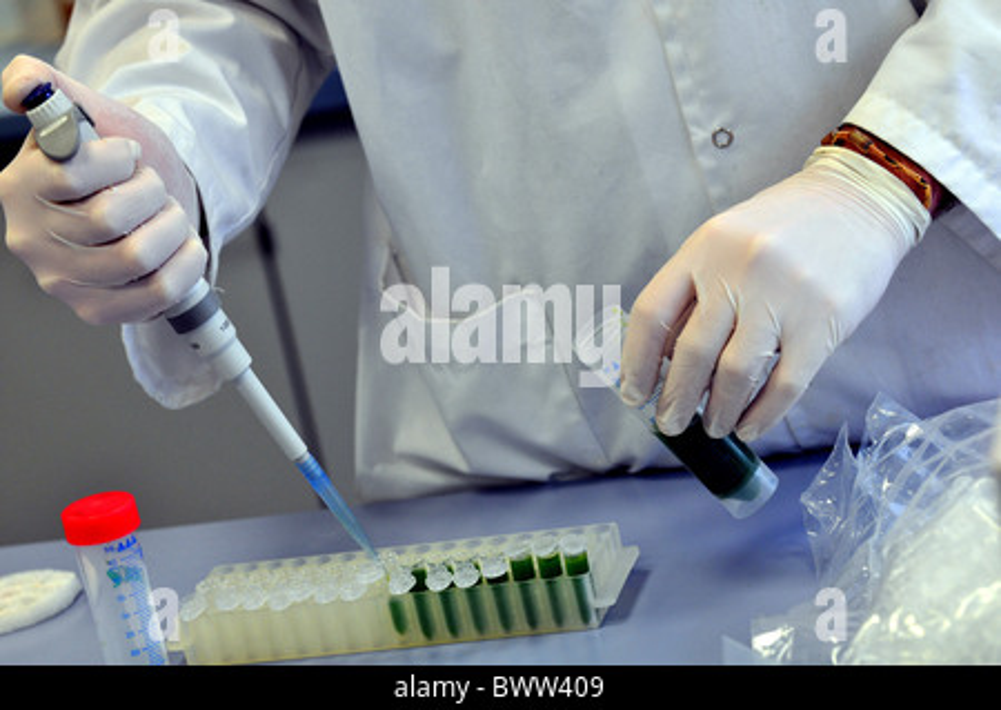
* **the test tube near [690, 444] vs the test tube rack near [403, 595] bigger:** test tube rack
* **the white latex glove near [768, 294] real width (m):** 0.083
